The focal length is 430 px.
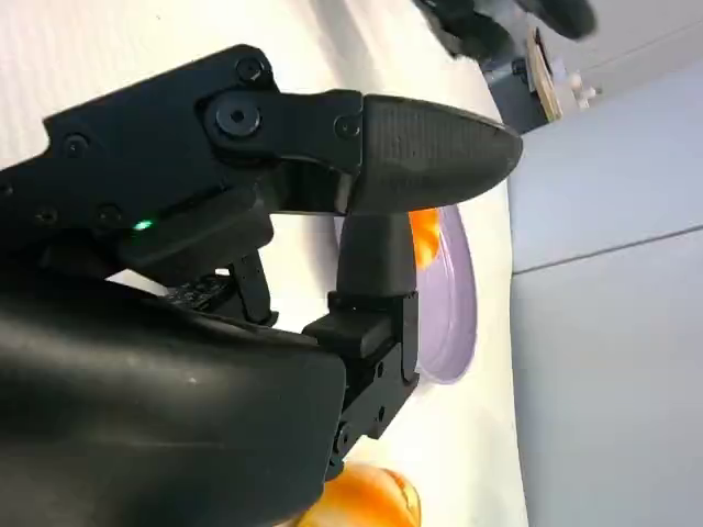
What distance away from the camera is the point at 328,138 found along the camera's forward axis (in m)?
0.069

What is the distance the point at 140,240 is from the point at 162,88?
24 millimetres

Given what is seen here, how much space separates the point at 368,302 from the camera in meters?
0.123

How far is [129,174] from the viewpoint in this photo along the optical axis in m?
0.062

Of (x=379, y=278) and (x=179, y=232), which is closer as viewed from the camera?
(x=179, y=232)

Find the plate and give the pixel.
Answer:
(453, 309)

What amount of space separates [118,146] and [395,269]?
7.9 cm

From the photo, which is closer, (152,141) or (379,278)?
(152,141)

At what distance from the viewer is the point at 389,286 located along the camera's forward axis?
12.2 centimetres

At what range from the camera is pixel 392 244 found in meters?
0.122

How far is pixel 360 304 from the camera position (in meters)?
0.124

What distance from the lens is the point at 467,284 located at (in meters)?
0.379

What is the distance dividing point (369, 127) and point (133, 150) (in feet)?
0.119

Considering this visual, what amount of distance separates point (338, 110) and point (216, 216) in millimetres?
26

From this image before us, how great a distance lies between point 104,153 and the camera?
6.2 cm

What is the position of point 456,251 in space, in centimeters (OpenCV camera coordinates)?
(9.5, -0.9, 39.1)

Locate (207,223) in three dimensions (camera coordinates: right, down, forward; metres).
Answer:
(-0.022, -0.006, 0.066)
